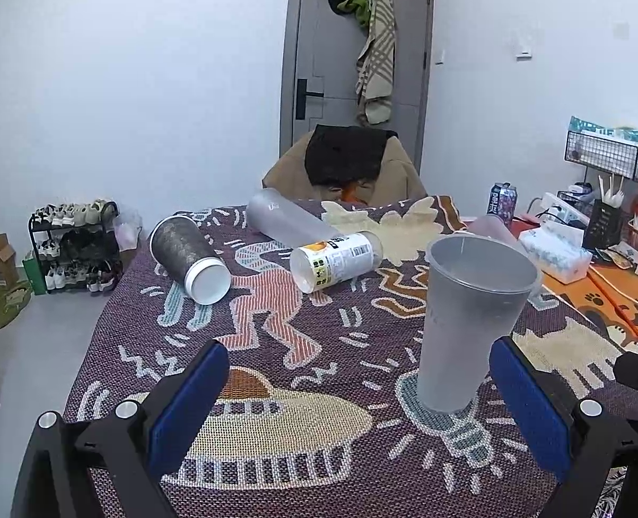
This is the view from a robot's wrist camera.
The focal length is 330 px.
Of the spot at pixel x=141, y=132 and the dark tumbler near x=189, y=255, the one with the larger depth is the spot at pixel x=141, y=132.
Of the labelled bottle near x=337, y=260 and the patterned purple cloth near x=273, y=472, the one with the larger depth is the labelled bottle.
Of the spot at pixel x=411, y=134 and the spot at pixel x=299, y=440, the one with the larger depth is the spot at pixel x=411, y=134.
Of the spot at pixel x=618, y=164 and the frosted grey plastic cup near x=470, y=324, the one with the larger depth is the spot at pixel x=618, y=164.
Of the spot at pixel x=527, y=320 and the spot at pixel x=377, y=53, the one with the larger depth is the spot at pixel x=377, y=53.
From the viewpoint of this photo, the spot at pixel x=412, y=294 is 44.4 centimeters away.
